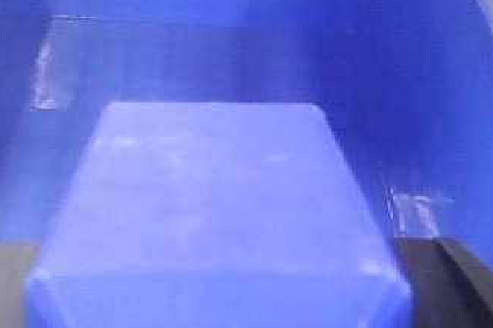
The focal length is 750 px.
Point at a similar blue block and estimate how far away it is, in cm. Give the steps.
Pixel: (220, 298)
Edge pixels: (26, 290), (407, 290)
Span in the image = 407 - 26 = 381 px
Actual span: about 3.7 cm
Distance = focal length * actual span / span in the image = 750 * 3.7 / 381 = 7.3 cm
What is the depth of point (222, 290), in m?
0.07
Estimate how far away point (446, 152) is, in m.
0.40
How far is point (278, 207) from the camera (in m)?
0.09
